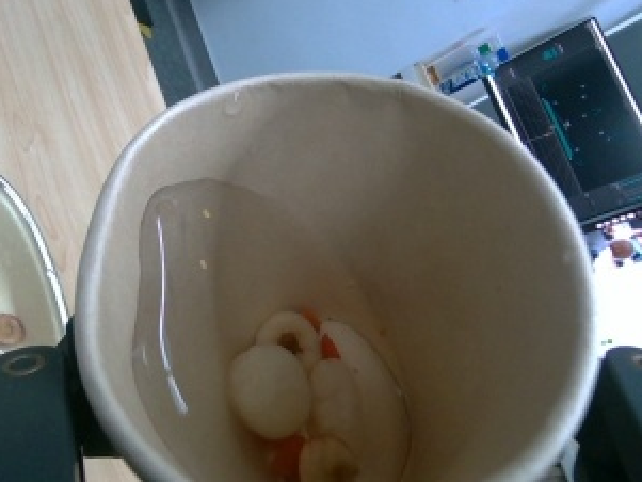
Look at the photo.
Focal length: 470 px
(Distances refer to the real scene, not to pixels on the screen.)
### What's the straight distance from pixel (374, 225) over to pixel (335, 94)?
Looks like 0.04 metres.

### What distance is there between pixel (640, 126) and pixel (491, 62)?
Straight line: 0.50 metres.

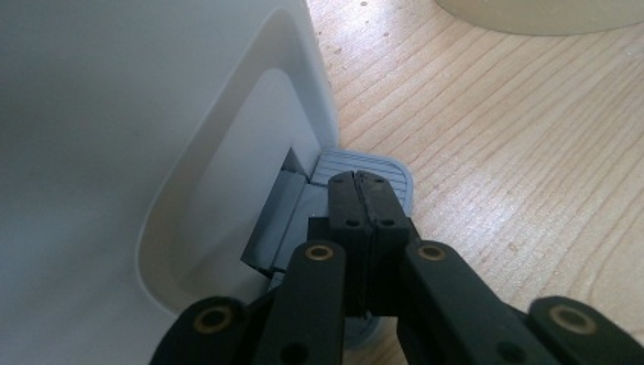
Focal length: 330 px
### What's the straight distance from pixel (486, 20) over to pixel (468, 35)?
Looks like 0.01 metres.

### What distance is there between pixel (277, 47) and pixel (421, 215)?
Straight line: 0.08 metres.

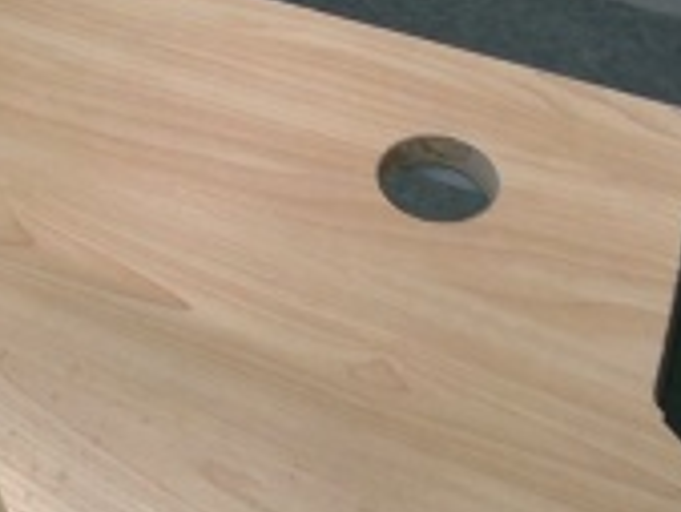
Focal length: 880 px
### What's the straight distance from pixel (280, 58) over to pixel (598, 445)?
Looks like 0.22 metres.

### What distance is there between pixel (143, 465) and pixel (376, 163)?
Straight line: 0.16 metres.

